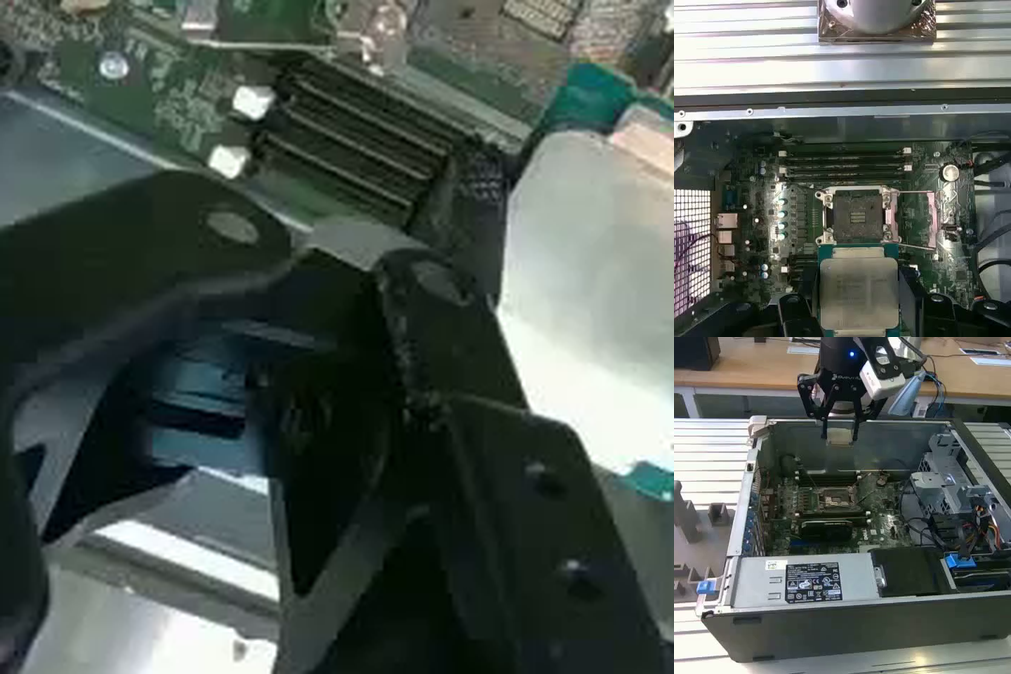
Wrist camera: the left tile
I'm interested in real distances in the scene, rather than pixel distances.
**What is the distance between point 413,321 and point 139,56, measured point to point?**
25.7 cm

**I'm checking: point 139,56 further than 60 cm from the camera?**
no

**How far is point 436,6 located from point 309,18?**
3.6 cm

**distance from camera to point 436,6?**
31.1 cm

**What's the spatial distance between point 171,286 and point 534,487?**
3.4 cm

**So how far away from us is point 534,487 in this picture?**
8.3 cm

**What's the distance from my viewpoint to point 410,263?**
11.6 cm

